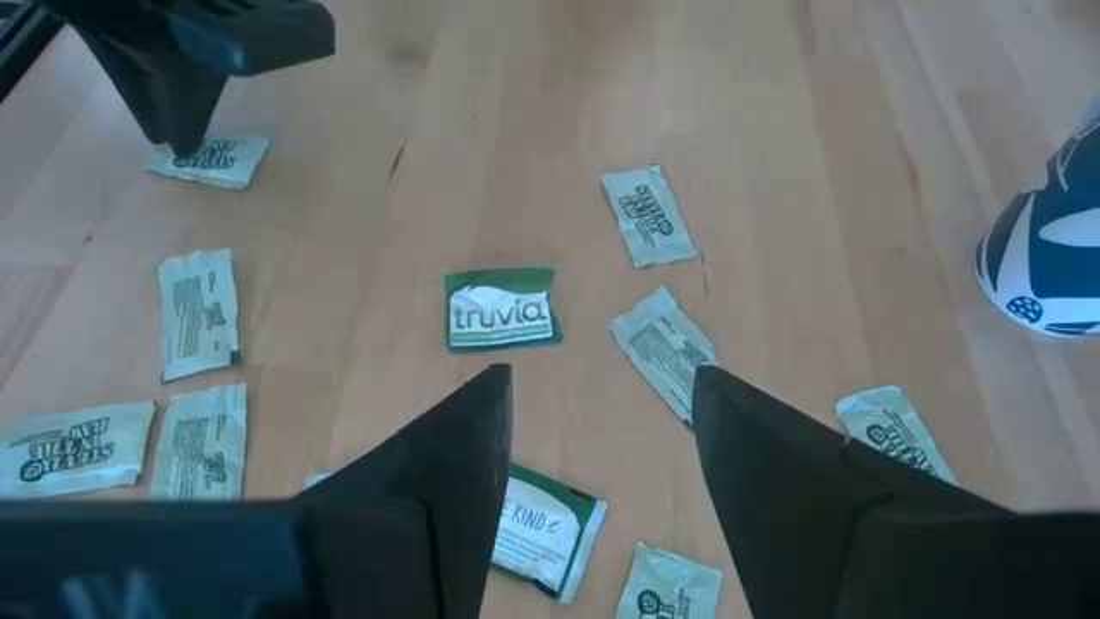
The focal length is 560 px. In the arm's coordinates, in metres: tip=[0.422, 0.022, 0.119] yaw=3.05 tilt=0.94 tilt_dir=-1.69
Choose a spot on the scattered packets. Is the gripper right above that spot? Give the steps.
Scattered packets: at (501, 310)
Where the gripper would land: (564, 533)
Offset right in the image ≈ -0.028 m
Offset up in the image ≈ 0.095 m
Image right, in the arm's axes = (cos(yaw), sin(yaw)) = (cos(3.05), sin(3.05)) = (-0.996, 0.091)
Image up, in the arm's axes = (-sin(yaw), cos(yaw)) = (-0.091, -0.996)
Move = offset right × image right + offset up × image up = -0.028 × (-0.996, 0.091) + 0.095 × (-0.091, -0.996) = (0.019, -0.097) m
Target = tip + move = (0.422, 0.022) + (0.019, -0.097) = (0.441, -0.075) m
Length of the move = √(0.019² + (-0.097)²) = 0.099 m
Lined up (within 0.02 m)? 0.099 ≥ 0.02, so no
